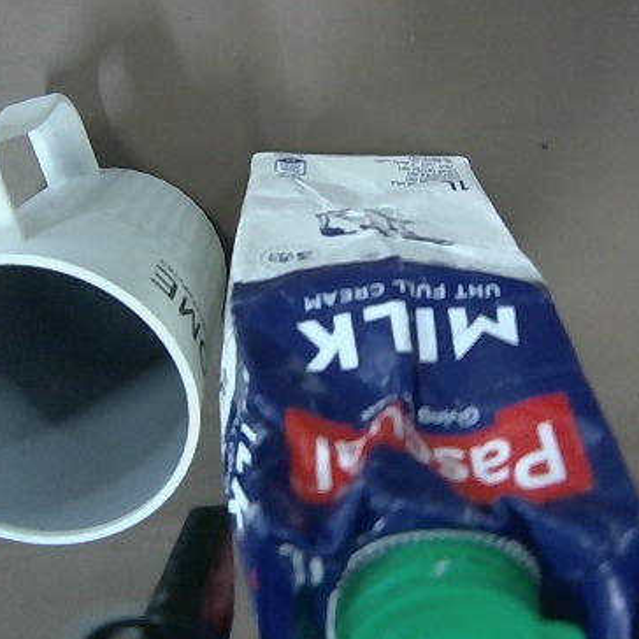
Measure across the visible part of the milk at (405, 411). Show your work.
Actual span ~ 6.4 cm
Edge pixels: (223, 411), (601, 411)
Span in the image = 601 - 223 = 378 px
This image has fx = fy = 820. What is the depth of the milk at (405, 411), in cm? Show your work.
Distance = focal length * actual span / span in the image = 820 * 6.4 / 378 = 13.9 cm
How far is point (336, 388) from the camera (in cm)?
14.2
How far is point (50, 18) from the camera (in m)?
0.254
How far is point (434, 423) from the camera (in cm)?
13.5
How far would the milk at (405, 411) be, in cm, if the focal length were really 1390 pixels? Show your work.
Distance = focal length * actual span / span in the image = 1390 * 6.4 / 378 = 23.5 cm
